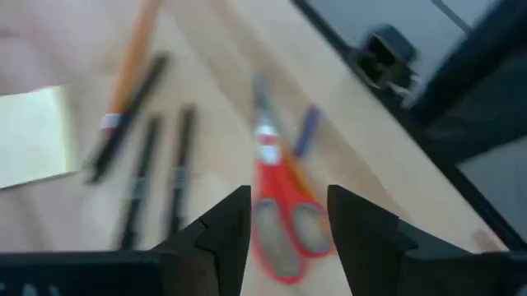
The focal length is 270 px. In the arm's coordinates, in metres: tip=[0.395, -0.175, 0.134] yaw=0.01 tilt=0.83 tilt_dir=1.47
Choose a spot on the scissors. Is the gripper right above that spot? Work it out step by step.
Scissors: at (280, 234)
Where the gripper would land: (261, 241)
Error right in the image ≈ 0.016 m
Error up in the image ≈ 0.006 m
Image right, in the arm's axes = (cos(yaw), sin(yaw)) = (cos(0.01), sin(0.01)) = (1.000, 0.010)
Image up, in the arm's axes = (-sin(yaw), cos(yaw)) = (-0.010, 1.000)
Move = error right × image right + error up × image up = 0.016 × (1.000, 0.010) + 0.006 × (-0.010, 1.000) = (0.016, 0.006) m
New position = tip + move = (0.395, -0.175) + (0.016, 0.006) = (0.411, -0.169) m
Length of the move = √(0.016² + 0.006²) = 0.017 m
Lined up (within 0.02 m)? 0.017 < 0.02, so yes
